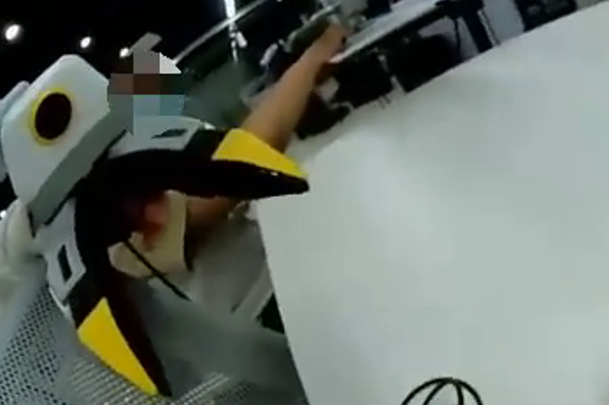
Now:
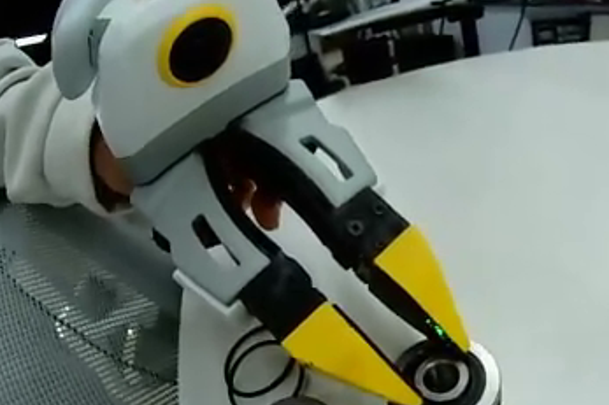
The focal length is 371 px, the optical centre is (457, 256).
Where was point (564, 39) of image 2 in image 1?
[553, 10]
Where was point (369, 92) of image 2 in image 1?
[403, 108]
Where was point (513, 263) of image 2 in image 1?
out of view
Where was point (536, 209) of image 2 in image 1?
out of view
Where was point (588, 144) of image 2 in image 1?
out of view
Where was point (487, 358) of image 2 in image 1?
out of view
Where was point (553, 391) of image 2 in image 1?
out of view
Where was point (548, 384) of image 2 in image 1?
out of view
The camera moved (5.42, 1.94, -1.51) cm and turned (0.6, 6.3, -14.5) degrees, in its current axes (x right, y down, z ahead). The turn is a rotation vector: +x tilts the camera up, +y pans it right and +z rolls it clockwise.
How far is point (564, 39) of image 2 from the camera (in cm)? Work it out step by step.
In image 1: (553, 10)
Lens distortion: too large to triangulate
Depth by eye ≈ 187.5 cm
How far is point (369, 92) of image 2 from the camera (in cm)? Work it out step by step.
In image 1: (403, 108)
Lens distortion: too large to triangulate
Depth by eye ≈ 49.0 cm
